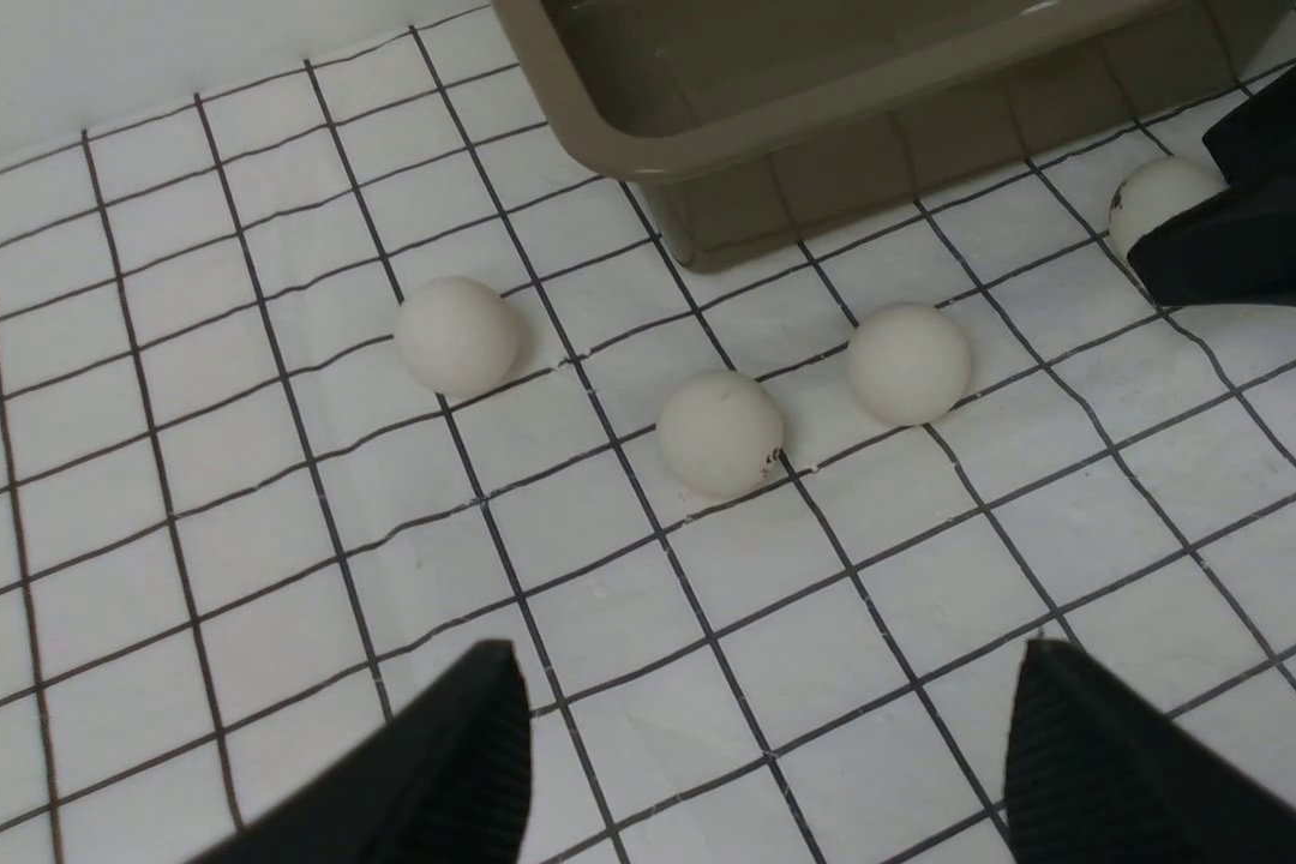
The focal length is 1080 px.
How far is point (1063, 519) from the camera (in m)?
0.344
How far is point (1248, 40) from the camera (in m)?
0.407
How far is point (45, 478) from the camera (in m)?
0.375
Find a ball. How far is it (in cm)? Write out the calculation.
Position in the image: (455, 331)
Edges: (413, 293), (501, 381)
Span in pixels = sqrt((501 - 413)^2 + (381 - 293)^2) = 124 px
True span: about 4.1 cm
Distance from the camera = focal length * true span / span in pixels = 1080 * 4.1 / 124 = 35.7 cm
